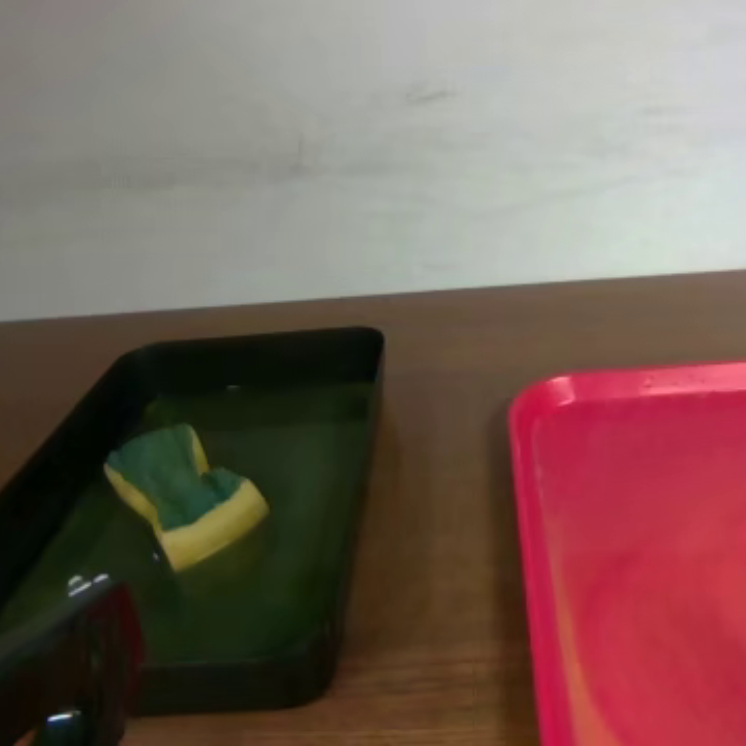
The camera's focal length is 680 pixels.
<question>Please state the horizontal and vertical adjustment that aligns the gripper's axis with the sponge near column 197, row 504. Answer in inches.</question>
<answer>left by 5.5 inches, down by 5.4 inches</answer>
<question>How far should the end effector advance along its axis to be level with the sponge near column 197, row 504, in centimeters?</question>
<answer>20.6 centimeters</answer>
